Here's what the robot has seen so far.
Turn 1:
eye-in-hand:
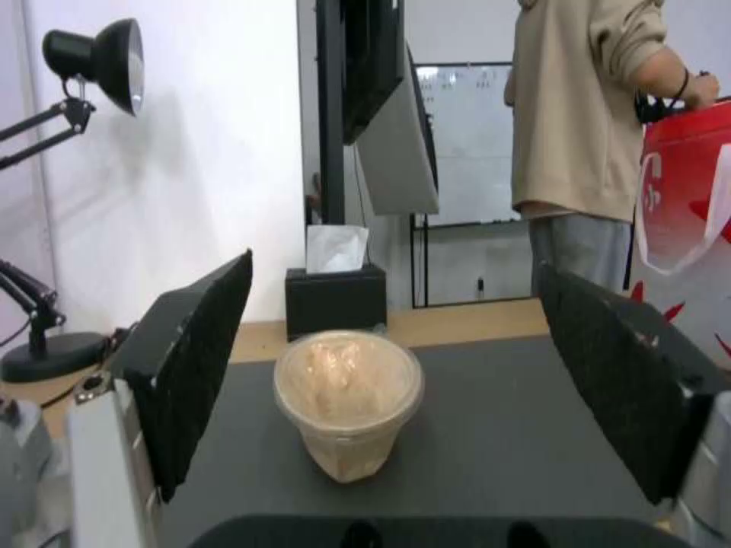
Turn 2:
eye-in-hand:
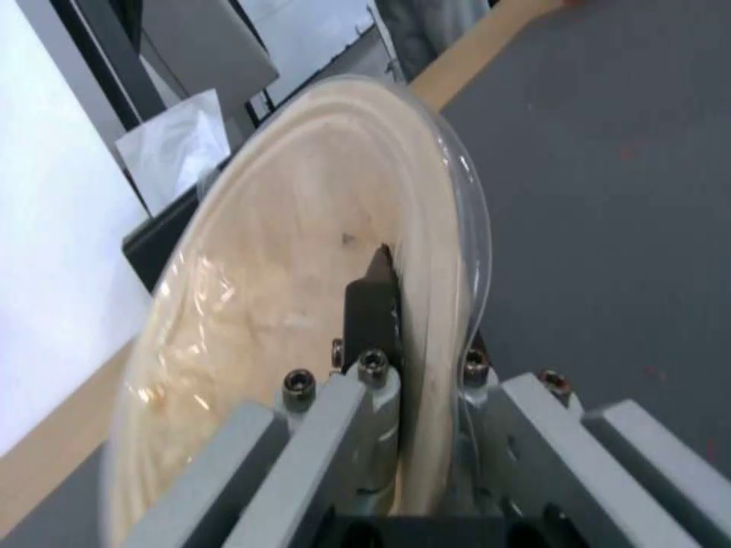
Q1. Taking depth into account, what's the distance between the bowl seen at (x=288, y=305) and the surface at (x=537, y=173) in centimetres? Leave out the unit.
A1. 19.1

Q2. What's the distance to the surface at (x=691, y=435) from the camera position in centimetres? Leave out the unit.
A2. 11.6

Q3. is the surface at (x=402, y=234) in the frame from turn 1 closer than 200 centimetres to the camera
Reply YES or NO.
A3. NO

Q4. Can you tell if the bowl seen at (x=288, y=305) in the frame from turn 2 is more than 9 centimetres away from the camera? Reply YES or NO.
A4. YES

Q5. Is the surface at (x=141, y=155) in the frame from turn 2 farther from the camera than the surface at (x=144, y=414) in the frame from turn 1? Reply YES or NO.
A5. YES

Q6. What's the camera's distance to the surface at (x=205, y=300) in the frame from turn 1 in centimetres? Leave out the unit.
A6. 9.8

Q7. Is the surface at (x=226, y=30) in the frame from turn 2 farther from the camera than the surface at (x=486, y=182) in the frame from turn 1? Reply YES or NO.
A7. NO

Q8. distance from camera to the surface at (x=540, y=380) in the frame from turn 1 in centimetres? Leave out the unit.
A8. 54.3

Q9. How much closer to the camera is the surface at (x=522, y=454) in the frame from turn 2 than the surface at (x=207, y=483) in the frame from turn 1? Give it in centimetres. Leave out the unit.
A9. 28.5

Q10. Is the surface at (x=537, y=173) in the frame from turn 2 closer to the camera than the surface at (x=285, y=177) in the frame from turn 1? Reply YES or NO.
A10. YES

